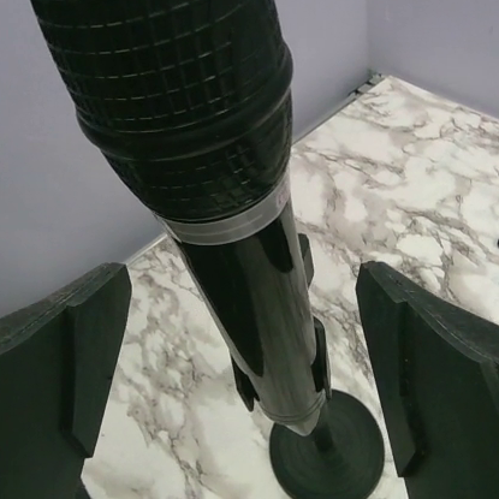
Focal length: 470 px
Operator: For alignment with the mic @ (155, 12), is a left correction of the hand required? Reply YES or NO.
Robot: YES
